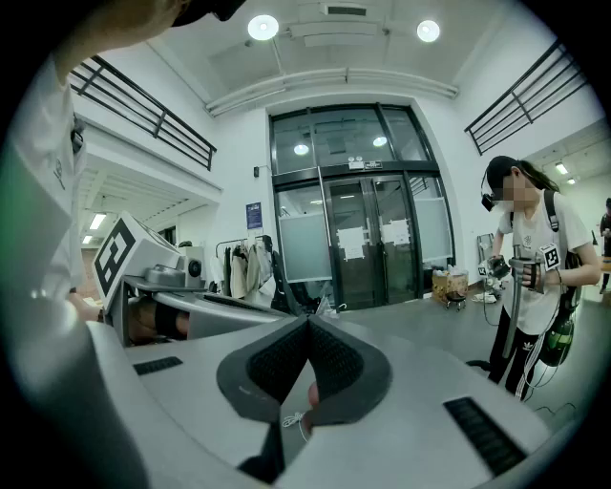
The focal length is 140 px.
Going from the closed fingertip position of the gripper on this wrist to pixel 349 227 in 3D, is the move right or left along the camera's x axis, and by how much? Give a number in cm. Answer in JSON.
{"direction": "right", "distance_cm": 77.9}

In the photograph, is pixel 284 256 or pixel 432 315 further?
pixel 284 256

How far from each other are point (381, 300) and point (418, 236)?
137.1 centimetres

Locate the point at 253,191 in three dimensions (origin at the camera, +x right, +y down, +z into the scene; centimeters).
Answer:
(-96.4, -95.0, 244.3)

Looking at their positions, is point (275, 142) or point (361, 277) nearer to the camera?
point (361, 277)

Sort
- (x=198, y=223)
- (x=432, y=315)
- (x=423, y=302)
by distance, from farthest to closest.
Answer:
1. (x=198, y=223)
2. (x=423, y=302)
3. (x=432, y=315)

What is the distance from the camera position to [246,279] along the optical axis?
78.89 inches

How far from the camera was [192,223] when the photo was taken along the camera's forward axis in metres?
2.638

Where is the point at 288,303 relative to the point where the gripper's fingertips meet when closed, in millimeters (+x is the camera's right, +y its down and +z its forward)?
(-266, 850, 1990)

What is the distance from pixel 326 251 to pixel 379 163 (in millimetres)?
1993

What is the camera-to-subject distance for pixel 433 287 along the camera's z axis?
211.5 centimetres

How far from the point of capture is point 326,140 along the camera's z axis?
9.034ft

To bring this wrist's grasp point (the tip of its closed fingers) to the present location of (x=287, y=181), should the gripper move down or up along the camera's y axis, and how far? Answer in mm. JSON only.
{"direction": "up", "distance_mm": 1231}

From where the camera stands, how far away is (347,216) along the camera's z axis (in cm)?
252.2

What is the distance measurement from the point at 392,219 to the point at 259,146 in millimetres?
2941

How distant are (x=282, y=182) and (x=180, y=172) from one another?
5.878ft

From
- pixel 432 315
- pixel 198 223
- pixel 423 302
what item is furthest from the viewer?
pixel 198 223

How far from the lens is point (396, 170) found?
7.808ft

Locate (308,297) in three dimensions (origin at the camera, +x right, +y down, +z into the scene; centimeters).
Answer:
(4.2, 106.5, 276.7)

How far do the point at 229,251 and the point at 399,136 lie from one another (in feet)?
14.043

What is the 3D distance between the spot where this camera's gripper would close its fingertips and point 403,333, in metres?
2.153

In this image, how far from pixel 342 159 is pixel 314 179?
0.799 meters

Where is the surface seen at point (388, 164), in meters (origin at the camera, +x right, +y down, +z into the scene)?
(1.585, -1.545, 2.393)

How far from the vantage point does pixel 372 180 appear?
8.066 ft

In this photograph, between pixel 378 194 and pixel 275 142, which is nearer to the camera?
pixel 378 194

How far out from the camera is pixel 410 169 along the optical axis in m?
2.328

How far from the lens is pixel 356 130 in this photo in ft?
8.842
